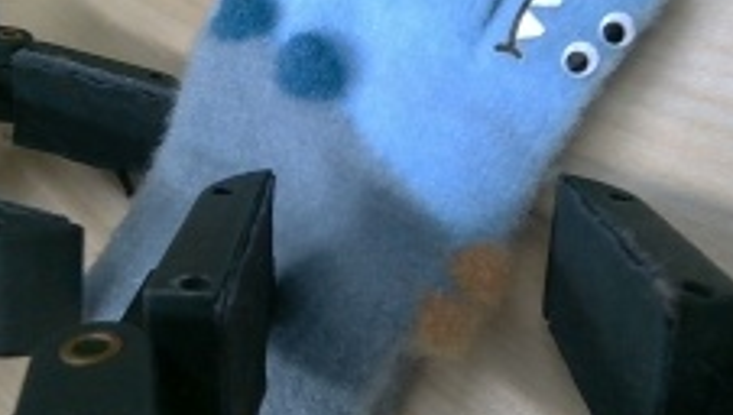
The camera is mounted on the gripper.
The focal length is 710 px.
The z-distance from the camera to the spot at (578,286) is 87 mm.
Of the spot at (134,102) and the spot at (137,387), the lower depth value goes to the spot at (137,387).
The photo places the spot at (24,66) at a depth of 145 mm.
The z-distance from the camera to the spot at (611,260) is 79 mm.
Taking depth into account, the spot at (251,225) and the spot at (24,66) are 90 mm apart.
